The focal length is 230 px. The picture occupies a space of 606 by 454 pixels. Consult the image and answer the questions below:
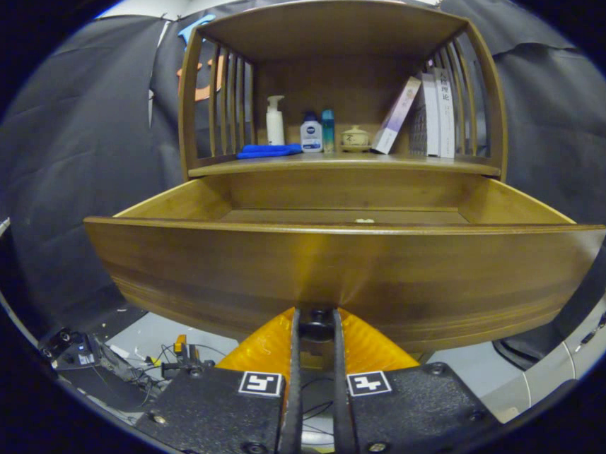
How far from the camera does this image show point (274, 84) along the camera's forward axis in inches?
22.10

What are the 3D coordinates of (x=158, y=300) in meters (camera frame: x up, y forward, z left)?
(-0.088, 0.189, 0.151)

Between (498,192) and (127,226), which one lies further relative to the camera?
(498,192)

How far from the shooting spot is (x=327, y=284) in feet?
0.442

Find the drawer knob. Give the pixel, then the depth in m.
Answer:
(317,332), 0.121 m

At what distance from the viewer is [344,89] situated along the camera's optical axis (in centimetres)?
53.4

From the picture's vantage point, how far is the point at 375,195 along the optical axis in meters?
0.414

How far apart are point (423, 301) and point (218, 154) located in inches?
19.29

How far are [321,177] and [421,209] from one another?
8.26 inches

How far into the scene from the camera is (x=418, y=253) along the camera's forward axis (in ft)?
0.375

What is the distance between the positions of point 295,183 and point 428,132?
33.2 centimetres

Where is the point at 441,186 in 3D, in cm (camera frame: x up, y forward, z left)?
(8.9, 37.0, -26.3)

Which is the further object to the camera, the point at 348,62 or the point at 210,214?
the point at 348,62

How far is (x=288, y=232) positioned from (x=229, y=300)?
3.38 inches

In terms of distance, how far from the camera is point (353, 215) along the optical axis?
16.08 inches

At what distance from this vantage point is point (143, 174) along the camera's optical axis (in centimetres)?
94.0

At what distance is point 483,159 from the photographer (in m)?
0.292

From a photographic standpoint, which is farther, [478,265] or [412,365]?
[478,265]
